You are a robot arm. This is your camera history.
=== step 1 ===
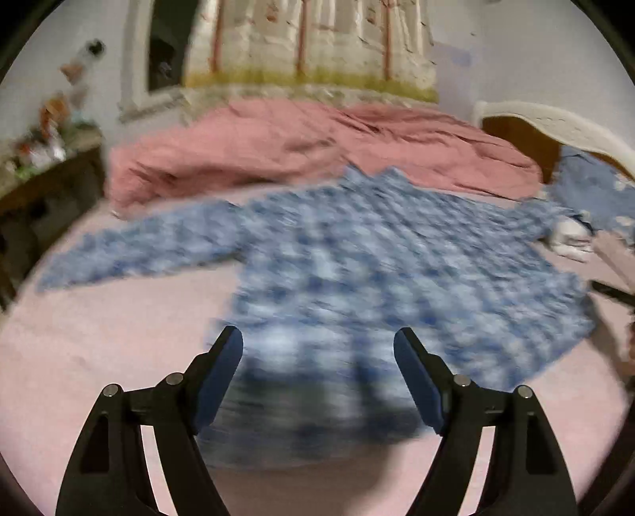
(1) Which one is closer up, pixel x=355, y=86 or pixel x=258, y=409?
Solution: pixel x=258, y=409
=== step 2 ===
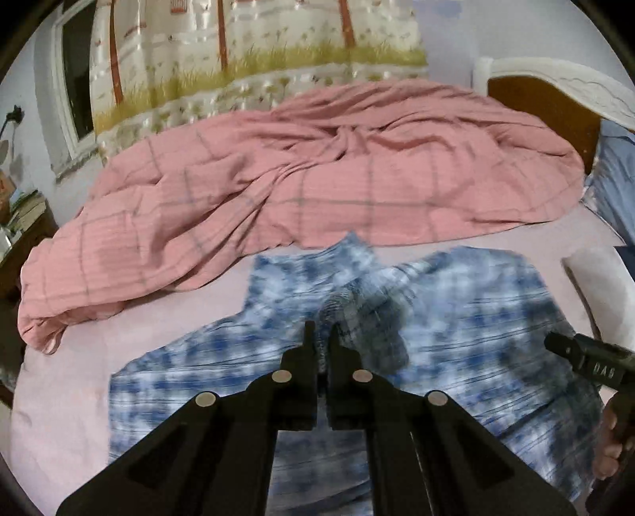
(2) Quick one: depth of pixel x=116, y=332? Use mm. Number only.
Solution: 310
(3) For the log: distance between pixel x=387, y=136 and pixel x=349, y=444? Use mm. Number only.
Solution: 498
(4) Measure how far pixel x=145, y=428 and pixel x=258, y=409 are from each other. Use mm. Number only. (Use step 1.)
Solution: 99
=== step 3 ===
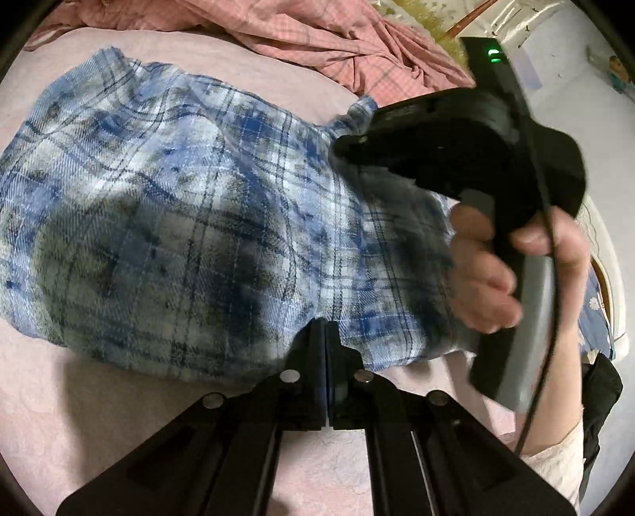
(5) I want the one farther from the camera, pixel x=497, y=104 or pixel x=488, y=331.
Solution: pixel x=488, y=331
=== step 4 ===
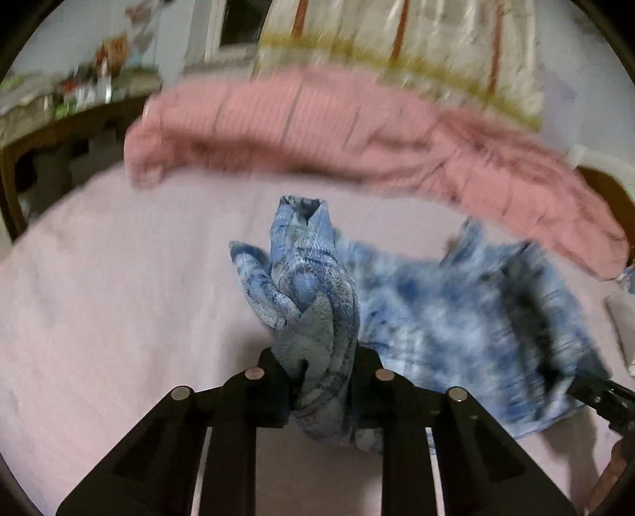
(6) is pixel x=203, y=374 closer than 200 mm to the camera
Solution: yes
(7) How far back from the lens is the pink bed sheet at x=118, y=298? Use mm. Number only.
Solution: 165
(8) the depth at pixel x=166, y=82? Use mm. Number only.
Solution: 819
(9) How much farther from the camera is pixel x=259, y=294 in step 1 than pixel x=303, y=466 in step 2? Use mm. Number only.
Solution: 96
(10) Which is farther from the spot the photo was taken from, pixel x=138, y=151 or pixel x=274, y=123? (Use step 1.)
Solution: pixel x=274, y=123
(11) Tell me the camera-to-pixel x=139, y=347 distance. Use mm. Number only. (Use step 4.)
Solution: 138
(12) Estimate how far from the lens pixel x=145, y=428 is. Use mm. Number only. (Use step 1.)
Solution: 123
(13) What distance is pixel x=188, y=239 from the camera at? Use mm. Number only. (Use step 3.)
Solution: 82
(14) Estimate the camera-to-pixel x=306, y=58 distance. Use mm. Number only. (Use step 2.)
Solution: 593
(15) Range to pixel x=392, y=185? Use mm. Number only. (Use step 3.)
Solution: 194
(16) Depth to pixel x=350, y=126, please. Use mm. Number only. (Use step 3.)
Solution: 208
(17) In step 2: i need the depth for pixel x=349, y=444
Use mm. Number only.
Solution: 178
